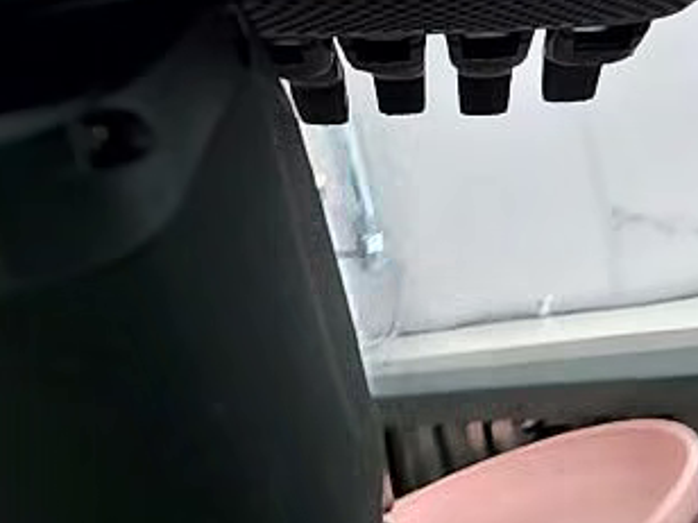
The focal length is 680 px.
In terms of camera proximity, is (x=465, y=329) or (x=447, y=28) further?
(x=465, y=329)

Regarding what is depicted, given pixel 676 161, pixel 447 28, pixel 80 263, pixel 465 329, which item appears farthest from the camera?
pixel 465 329

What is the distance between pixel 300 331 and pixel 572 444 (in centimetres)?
20.8

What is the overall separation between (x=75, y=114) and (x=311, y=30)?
4.0 centimetres

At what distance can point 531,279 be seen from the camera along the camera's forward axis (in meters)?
0.44

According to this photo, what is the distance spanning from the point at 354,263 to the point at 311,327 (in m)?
0.46

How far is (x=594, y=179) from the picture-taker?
411mm

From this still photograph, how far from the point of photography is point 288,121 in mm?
69

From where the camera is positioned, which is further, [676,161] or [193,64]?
[676,161]

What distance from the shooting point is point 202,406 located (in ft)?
0.18

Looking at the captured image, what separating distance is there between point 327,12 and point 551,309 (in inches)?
15.57

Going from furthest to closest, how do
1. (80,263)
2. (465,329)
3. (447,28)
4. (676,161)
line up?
(465,329)
(676,161)
(447,28)
(80,263)

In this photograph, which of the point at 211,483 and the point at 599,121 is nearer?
the point at 211,483

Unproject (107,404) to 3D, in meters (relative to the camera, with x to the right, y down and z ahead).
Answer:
(-0.017, 0.010, 0.053)

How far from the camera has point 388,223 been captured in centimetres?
50.1

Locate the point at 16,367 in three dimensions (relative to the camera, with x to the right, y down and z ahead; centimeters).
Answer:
(-2.3, 0.7, 5.2)

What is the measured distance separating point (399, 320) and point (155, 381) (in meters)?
0.46

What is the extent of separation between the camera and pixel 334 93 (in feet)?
0.42

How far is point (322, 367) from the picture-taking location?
0.07m

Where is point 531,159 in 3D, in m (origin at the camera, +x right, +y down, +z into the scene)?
(0.119, -0.067, 0.432)

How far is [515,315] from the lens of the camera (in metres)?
0.46

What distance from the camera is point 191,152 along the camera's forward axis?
5.2 centimetres
